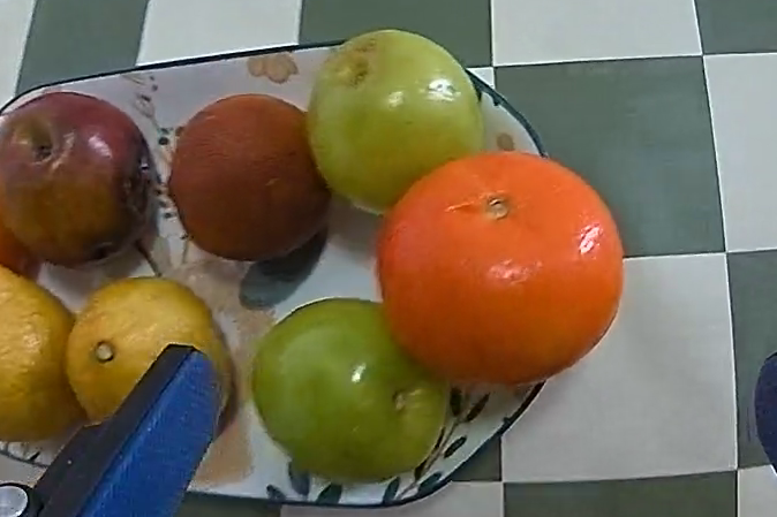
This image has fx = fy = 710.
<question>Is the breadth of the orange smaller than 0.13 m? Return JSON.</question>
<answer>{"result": true}</answer>
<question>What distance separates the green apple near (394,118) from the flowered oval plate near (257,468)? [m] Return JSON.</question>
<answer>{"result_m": 0.127}</answer>
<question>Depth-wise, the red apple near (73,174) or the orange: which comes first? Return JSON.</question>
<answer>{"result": "orange"}</answer>
